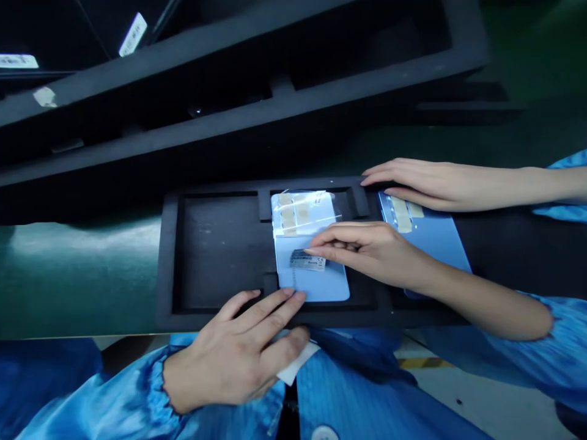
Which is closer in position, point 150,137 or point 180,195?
point 150,137

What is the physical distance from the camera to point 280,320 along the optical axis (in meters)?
0.182

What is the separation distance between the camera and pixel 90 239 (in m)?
0.225

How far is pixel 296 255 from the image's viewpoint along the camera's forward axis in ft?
0.699

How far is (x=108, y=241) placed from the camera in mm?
227

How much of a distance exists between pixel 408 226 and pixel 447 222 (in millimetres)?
49

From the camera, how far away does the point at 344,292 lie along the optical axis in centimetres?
23.2

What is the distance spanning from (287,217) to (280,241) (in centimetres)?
4.0

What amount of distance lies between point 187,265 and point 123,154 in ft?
0.583

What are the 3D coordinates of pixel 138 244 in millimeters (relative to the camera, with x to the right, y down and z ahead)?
(-213, 46, 230)

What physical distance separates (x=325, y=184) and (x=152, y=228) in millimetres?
248

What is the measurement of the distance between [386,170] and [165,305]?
0.312 meters

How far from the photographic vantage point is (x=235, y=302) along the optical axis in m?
0.187

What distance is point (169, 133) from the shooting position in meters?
0.122

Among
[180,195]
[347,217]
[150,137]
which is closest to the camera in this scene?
[150,137]

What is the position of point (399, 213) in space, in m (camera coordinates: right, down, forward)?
(0.127, -0.011, 0.261)

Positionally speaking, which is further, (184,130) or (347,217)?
(347,217)

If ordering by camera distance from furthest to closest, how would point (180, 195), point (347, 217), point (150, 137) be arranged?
point (347, 217)
point (180, 195)
point (150, 137)

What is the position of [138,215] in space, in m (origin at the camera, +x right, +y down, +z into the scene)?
(-0.231, -0.009, 0.248)

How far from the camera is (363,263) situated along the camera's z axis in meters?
0.191

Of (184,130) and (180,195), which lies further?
(180,195)

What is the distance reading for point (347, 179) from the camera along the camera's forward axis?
25.5 centimetres

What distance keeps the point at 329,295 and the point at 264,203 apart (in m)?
0.158
